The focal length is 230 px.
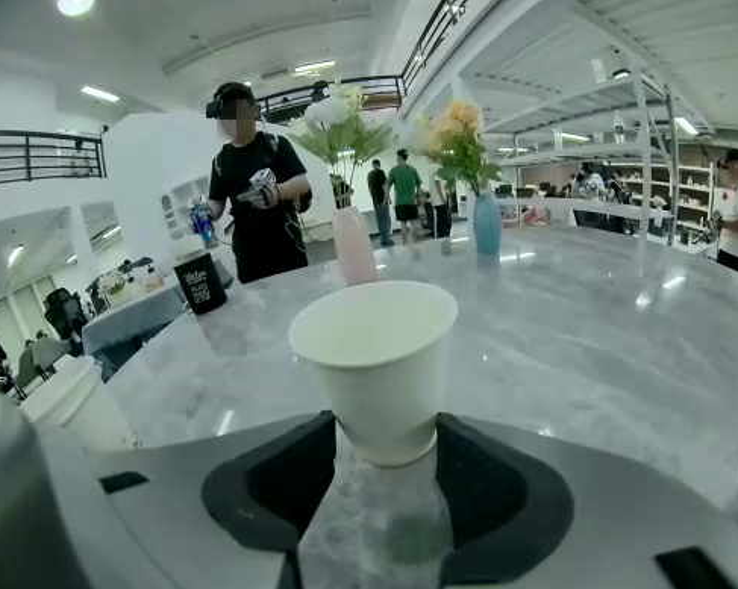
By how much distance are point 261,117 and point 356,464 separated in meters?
5.799

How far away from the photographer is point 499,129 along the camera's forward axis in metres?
2.115

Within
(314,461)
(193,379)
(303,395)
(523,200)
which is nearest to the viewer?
(314,461)

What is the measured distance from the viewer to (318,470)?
0.075 metres

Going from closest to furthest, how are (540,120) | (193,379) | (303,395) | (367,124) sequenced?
(303,395), (193,379), (367,124), (540,120)

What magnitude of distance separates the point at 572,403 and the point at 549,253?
0.372 meters

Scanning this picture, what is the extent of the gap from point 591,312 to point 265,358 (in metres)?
0.348

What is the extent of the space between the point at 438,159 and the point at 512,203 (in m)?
2.673

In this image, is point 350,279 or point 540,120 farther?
point 540,120

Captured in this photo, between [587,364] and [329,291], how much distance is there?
0.350 m

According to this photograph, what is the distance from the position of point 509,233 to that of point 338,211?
49.2 cm

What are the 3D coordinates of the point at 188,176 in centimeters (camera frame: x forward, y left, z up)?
(273.6, 267.4, 175.4)

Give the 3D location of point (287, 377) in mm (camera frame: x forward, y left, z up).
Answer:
(192, 74, -74)

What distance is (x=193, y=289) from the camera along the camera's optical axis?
1.325 ft

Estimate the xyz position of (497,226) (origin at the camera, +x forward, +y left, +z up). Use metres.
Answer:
(0.392, -0.244, 0.133)

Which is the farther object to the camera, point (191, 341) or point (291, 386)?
point (191, 341)

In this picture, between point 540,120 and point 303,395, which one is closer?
point 303,395

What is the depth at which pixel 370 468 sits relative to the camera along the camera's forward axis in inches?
4.11

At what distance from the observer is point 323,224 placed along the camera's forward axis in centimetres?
317.5

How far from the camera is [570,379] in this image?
0.392 feet

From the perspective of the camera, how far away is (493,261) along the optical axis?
0.376m

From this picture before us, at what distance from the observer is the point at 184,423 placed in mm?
152

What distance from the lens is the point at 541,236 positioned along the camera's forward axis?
0.484 m
